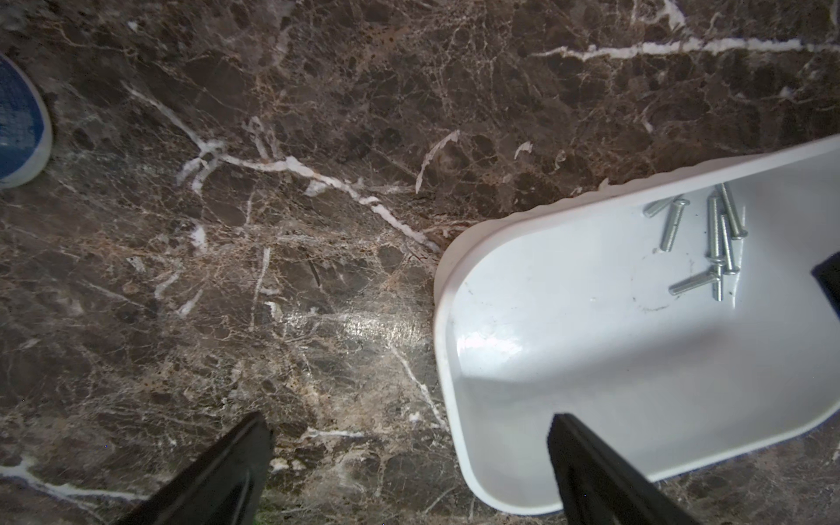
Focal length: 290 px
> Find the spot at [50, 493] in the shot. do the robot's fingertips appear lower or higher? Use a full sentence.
The robot's fingertips are higher in the shot.
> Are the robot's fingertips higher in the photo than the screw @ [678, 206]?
No.
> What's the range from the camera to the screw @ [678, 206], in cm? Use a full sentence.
The image puts the screw @ [678, 206] at a depth of 19.8cm.
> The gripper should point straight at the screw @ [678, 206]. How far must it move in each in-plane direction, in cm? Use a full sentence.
In the wrist camera view, aligning the jaws with the screw @ [678, 206] takes a move of 18.0cm right and 3.0cm up.
